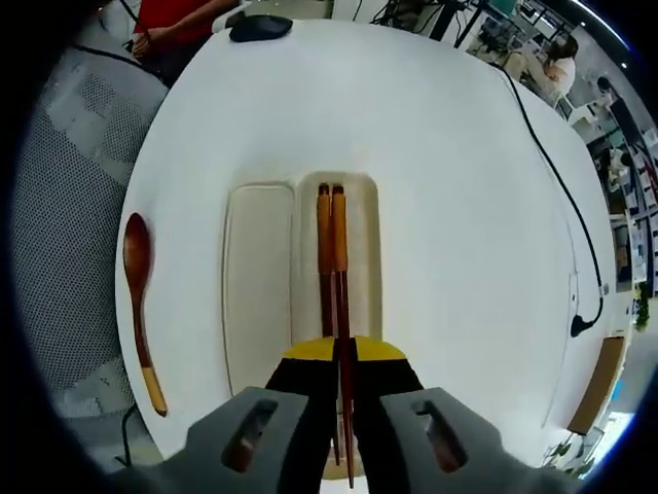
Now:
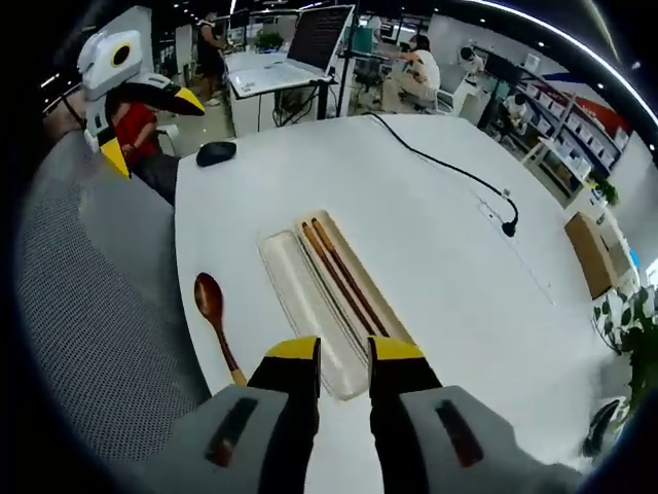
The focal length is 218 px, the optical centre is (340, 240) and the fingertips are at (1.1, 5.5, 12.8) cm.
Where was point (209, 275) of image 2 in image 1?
[143, 220]
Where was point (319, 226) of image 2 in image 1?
[340, 202]
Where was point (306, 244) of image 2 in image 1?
[309, 216]
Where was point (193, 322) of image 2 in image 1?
[120, 277]
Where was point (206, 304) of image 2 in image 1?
[130, 261]
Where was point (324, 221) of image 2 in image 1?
[359, 196]
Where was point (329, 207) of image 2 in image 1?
[379, 174]
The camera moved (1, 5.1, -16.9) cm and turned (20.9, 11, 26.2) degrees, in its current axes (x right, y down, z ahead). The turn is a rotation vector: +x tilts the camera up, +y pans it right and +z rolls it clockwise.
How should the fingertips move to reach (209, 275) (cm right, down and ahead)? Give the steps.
Match in image 1: (143, 220)
Lens distortion: too large to triangulate
Depth ~ 24.7 cm
Right of the camera ~ -17.2 cm
Down from the camera ~ 4.6 cm
From the fingertips = (right, down, depth) - fingertips = (-17.2, 4.6, 24.7) - (1.1, 5.5, 12.8) = (-18.3, -0.9, 11.9) cm
Between the fingers? no
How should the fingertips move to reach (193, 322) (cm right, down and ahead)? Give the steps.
Match in image 1: (120, 277)
Lens distortion: too large to triangulate
Depth ~ 22.0 cm
Right of the camera ~ -18.9 cm
Down from the camera ~ 10.6 cm
From the fingertips = (right, down, depth) - fingertips = (-18.9, 10.6, 22.0) - (1.1, 5.5, 12.8) = (-20.0, 5.1, 9.2) cm
Between the fingers? no
